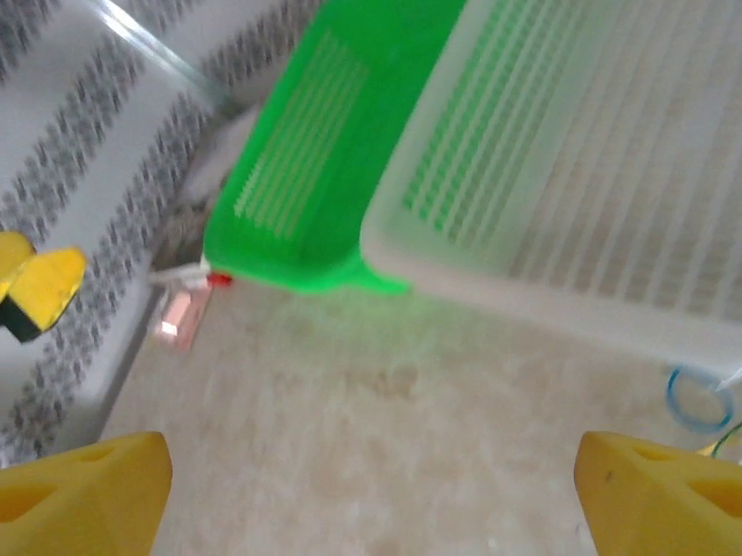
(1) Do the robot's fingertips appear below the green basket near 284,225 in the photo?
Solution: Yes.
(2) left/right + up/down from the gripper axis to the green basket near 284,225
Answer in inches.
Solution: It's 3.7in to the left and 3.5in down.
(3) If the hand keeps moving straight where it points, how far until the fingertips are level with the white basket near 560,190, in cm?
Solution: The white basket near 560,190 is 25.0cm ahead.
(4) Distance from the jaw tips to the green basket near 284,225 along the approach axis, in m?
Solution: Approx. 0.413m.
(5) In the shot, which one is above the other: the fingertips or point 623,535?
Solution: In the shot, the fingertips are above point 623,535.
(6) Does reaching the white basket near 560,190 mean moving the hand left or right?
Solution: The answer is right.
